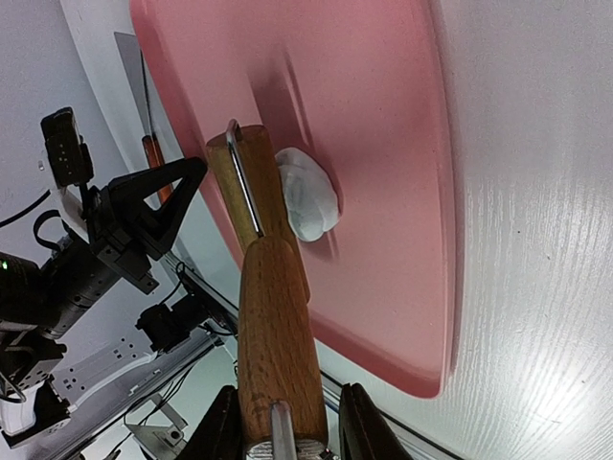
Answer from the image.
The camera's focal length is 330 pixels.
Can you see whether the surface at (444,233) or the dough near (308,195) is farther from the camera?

dough near (308,195)

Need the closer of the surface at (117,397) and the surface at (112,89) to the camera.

surface at (112,89)

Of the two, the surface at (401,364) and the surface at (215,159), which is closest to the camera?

surface at (215,159)

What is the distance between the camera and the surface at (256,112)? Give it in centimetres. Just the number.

16.9

